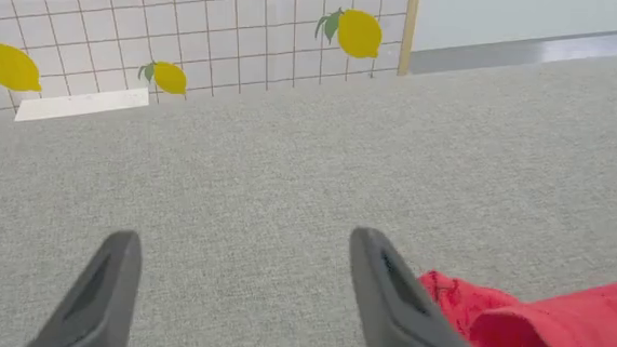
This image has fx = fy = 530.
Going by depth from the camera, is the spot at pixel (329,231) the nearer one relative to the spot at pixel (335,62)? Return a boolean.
true
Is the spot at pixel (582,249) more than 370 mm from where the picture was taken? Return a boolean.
false
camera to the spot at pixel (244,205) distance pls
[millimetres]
~293 mm
